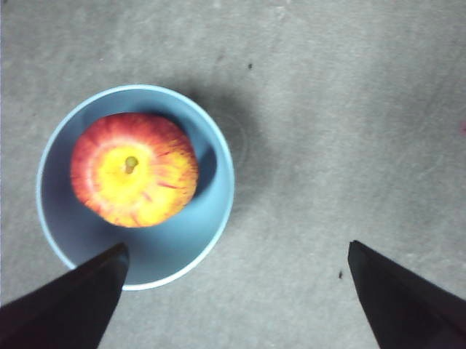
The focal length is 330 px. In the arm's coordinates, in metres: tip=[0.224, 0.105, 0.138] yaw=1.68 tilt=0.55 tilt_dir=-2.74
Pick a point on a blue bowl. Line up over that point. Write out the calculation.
Blue bowl: at (191, 257)
Going straight down, the gripper lands at: (266, 238)
Error right in the picture ≈ -0.039 m
Error up in the picture ≈ -0.010 m
Picture right, in the arm's axes = (cos(yaw), sin(yaw)) = (cos(1.68), sin(1.68)) = (-0.109, 0.994)
Picture up, in the arm's axes = (-sin(yaw), cos(yaw)) = (-0.994, -0.109)
Move = error right × picture right + error up × picture up = -0.039 × (-0.109, 0.994) + (-0.010) × (-0.994, -0.109) = (0.014, -0.038) m
New position = tip + move = (0.224, 0.105) + (0.014, -0.038) = (0.238, 0.067) m
Length of the move = √(0.014² + (-0.038)²) = 0.040 m
Already lined up (within 0.02 m)? 0.040 ≥ 0.02, so no
